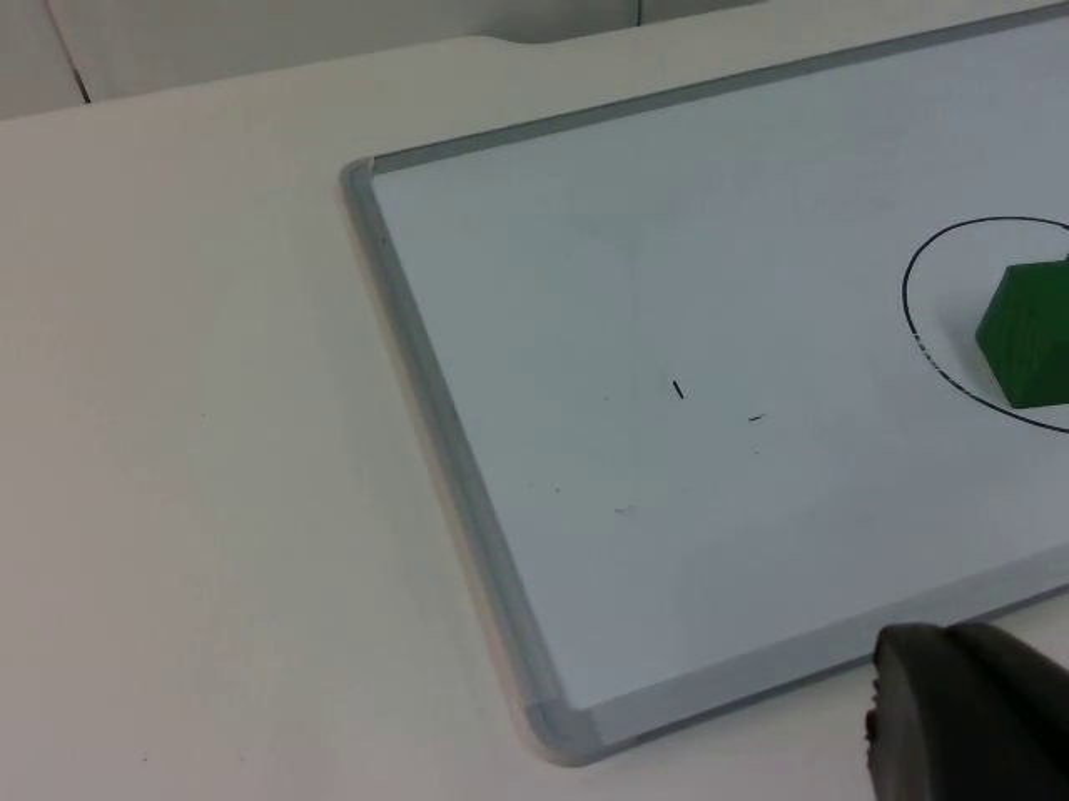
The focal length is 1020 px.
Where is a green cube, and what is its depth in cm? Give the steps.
Pixel: (1023, 334)
Edge pixels: (1022, 264), (1022, 408)
Span in the image = 408 - 264 = 144 px
True span ≈ 6.7 cm
Depth = focal length · true span / span in the image = 1020 · 6.7 / 144 = 47.5 cm
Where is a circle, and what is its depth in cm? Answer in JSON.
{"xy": [1041, 234], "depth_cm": 56.7}
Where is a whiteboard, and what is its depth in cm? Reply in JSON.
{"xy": [719, 466], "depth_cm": 46.7}
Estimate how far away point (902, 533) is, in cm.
44.4
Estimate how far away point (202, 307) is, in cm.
54.4
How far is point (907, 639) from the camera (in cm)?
11.3
